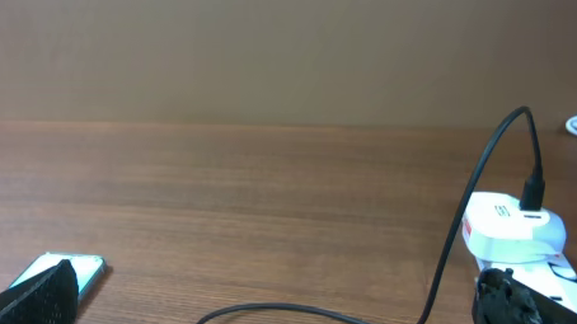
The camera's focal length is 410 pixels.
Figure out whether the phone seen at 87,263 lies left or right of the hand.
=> left
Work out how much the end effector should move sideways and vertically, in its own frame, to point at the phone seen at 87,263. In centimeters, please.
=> 17.1 centimeters left and 18.4 centimeters down
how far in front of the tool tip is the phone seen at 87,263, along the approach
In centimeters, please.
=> 21.3 centimeters
